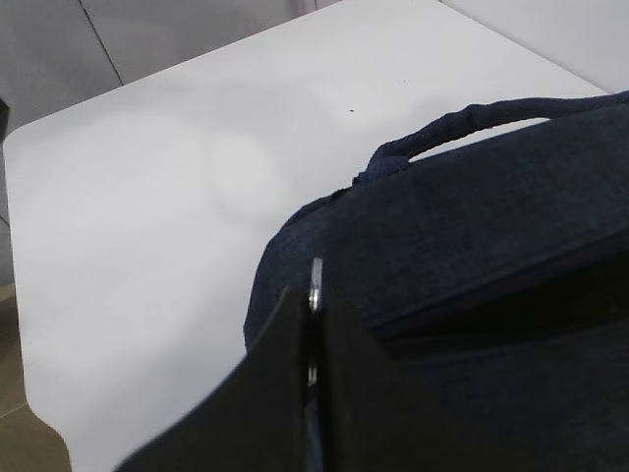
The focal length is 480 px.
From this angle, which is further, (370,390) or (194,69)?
(194,69)

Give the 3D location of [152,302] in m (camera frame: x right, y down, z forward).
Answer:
(-0.145, 0.075, 0.428)

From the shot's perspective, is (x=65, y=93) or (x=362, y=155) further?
(x=65, y=93)

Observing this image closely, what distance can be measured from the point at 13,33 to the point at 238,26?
43.4cm

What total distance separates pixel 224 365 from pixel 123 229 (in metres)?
0.206

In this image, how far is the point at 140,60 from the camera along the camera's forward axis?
1.027 metres

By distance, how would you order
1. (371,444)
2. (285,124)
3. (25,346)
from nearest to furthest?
(371,444)
(25,346)
(285,124)

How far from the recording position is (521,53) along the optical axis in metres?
0.577

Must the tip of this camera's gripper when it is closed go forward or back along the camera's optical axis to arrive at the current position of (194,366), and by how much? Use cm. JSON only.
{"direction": "forward", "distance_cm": 25.5}

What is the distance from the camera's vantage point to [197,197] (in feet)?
1.663

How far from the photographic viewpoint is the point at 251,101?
1.987 ft

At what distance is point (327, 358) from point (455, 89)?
1.704 feet

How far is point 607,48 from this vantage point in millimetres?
471

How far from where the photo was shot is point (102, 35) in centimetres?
97.3

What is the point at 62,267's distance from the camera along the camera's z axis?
474 mm

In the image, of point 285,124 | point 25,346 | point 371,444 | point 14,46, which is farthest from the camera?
point 14,46

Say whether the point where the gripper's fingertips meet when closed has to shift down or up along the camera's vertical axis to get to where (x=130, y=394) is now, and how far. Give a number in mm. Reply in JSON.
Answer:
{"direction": "down", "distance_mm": 108}

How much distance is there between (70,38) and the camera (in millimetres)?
973

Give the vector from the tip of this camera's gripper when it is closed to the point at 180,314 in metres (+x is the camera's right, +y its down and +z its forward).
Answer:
(-0.116, 0.057, 0.294)

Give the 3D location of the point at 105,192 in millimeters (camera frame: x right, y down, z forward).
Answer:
(-234, -29, 538)

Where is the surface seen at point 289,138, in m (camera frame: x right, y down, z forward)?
(-0.031, -0.090, 0.545)

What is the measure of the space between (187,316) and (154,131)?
0.922 feet

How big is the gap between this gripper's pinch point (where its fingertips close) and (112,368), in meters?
0.325

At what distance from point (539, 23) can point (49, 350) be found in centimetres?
58.4

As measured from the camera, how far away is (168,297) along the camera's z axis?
1.412 ft

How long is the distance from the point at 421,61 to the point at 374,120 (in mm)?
125

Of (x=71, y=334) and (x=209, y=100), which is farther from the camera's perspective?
(x=209, y=100)
